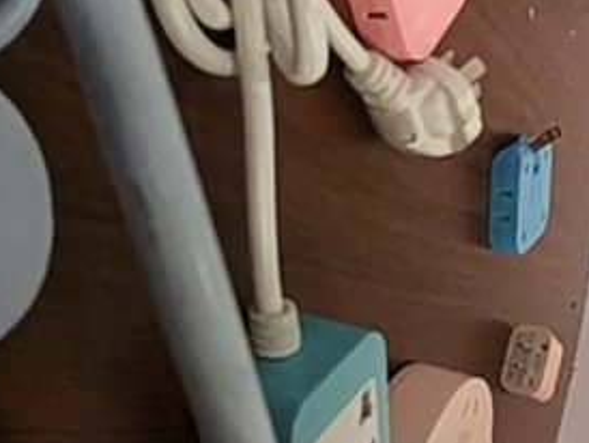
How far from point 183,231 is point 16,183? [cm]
3.7
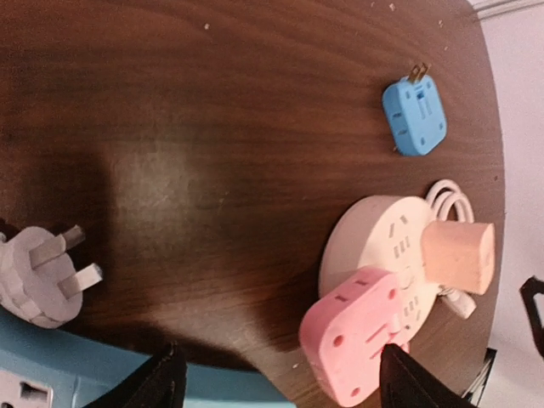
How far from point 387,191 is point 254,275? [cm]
11.2
